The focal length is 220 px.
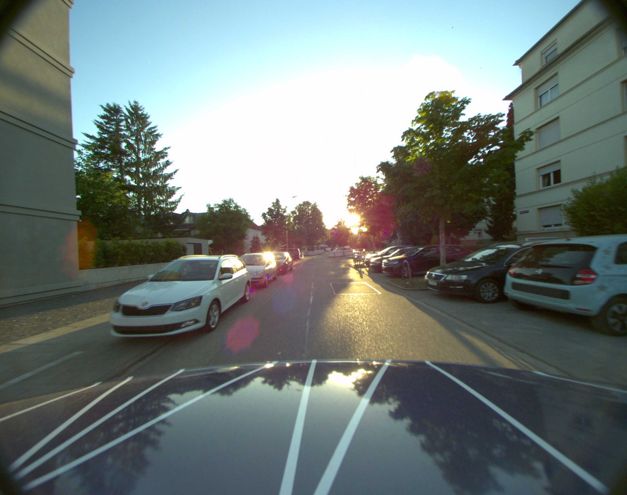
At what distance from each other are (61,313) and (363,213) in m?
15.8

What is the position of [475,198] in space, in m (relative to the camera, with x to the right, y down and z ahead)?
(5.43, -1.74, 7.43)

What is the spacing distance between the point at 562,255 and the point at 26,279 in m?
14.5

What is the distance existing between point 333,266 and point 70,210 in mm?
16636

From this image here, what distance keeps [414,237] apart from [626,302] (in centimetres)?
3599

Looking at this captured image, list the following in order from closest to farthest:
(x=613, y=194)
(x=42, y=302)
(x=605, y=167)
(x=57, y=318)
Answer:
1. (x=57, y=318)
2. (x=42, y=302)
3. (x=613, y=194)
4. (x=605, y=167)

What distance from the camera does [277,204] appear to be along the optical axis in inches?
1131

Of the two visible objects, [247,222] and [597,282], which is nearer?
[597,282]

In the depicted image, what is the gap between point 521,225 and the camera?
1801 centimetres

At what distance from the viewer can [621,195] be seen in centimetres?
875

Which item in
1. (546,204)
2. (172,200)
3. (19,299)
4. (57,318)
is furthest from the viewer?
(172,200)

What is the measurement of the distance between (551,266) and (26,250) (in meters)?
14.6

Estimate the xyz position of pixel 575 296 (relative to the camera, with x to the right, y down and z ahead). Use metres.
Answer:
(4.18, 0.74, 3.53)

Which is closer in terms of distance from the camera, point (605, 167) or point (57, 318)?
point (57, 318)

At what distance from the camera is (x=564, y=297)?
3.72 m

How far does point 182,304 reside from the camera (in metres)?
3.90

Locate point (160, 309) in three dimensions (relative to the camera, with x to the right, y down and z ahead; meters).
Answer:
(-2.59, 1.00, 3.70)

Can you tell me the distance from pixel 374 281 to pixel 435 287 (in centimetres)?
481

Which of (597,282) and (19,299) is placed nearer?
(597,282)

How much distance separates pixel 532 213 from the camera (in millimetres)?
17098

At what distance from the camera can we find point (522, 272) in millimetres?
4537

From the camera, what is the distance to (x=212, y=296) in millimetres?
4481

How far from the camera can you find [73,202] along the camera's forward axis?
8843mm
